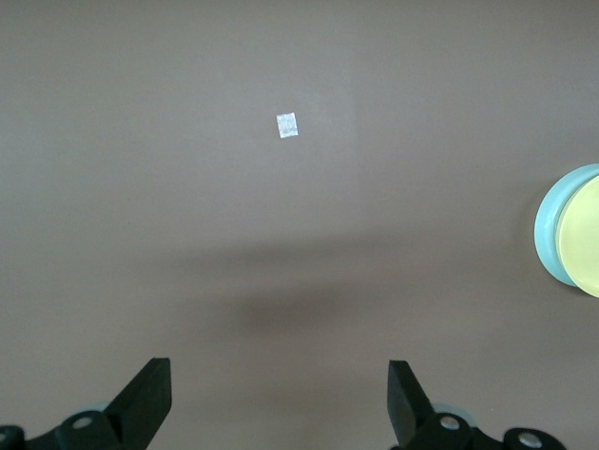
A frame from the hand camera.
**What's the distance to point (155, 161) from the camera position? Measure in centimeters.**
49.0 centimeters

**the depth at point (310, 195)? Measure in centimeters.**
50.2 centimeters

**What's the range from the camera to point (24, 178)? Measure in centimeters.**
48.8 centimeters

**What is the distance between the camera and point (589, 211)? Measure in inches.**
18.7 inches

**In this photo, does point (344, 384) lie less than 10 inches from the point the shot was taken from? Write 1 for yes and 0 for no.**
0

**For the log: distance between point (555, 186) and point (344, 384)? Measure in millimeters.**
413 millimeters

